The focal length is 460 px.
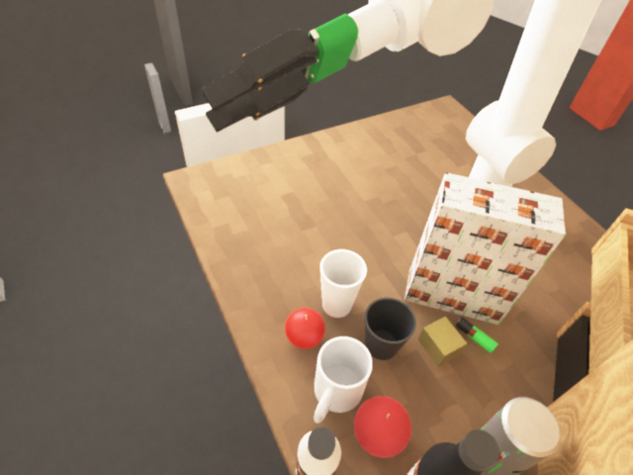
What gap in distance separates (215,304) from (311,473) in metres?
1.108

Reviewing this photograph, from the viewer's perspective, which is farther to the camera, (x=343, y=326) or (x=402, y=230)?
(x=402, y=230)

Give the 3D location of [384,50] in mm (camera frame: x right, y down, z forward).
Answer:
(400, -1101, 2710)

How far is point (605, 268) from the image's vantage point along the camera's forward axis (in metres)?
0.640

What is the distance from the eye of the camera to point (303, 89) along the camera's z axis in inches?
21.43

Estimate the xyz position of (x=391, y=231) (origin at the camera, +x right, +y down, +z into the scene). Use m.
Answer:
(0.139, -0.012, 0.854)

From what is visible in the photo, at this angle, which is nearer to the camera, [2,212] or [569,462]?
[569,462]

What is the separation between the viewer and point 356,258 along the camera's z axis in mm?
685

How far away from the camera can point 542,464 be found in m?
0.595

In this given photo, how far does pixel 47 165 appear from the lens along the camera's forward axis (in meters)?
1.939

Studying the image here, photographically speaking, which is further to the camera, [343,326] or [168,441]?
[168,441]

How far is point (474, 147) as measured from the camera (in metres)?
0.787

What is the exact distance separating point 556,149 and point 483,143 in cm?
171.2

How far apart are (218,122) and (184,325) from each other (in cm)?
112.5

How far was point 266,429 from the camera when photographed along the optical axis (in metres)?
1.308

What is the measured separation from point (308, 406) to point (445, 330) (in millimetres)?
230

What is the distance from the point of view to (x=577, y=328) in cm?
66.5
